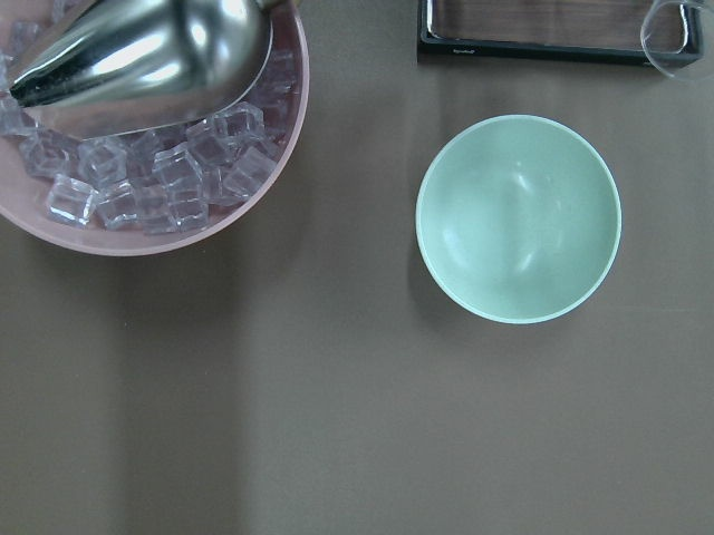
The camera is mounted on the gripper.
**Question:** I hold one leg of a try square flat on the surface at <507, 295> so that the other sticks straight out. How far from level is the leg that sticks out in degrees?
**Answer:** 29

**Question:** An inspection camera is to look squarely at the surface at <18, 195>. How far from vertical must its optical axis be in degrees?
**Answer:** 71

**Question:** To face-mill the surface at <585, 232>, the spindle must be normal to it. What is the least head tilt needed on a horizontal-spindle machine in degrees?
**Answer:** 29

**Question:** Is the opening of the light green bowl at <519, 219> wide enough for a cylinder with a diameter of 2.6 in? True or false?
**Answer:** True

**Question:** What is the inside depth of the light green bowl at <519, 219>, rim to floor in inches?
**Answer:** 1.8

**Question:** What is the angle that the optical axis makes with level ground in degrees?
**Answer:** 86

